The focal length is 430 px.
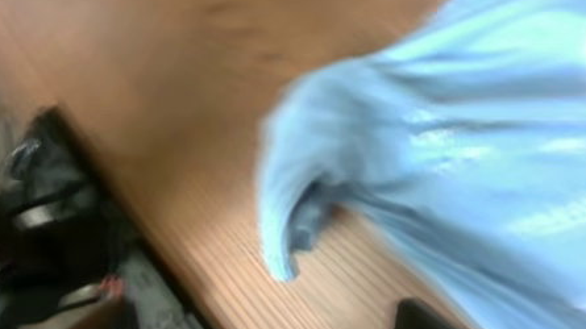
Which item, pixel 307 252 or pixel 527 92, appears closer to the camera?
pixel 527 92

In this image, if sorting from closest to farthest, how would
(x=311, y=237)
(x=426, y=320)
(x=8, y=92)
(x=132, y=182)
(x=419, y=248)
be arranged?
(x=426, y=320) < (x=419, y=248) < (x=311, y=237) < (x=132, y=182) < (x=8, y=92)

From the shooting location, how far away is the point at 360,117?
0.30 meters

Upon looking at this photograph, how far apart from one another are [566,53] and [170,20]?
11.24 inches

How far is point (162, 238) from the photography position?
0.38m

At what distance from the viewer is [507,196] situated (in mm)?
268

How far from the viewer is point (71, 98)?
413 mm

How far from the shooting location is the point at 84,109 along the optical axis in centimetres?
40.8

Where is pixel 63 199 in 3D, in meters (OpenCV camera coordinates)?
(-0.202, 0.031, 0.362)

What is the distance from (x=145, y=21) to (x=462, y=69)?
0.26 meters

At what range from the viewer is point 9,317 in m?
0.29

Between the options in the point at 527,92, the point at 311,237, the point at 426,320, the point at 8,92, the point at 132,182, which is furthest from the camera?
the point at 8,92

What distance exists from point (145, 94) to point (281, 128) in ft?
0.46

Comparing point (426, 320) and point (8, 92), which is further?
point (8, 92)

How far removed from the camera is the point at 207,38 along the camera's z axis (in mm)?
343

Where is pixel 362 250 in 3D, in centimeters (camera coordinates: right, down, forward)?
(4.9, 6.1, 30.9)

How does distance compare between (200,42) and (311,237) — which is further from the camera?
(200,42)

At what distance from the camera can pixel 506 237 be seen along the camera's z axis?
271 millimetres

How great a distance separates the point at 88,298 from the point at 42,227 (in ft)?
0.27

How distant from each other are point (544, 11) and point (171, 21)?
0.885 feet

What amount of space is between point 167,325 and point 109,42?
0.863 feet

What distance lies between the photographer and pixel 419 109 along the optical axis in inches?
11.14

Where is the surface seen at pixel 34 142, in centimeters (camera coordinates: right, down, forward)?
(-25.5, -2.2, 40.4)
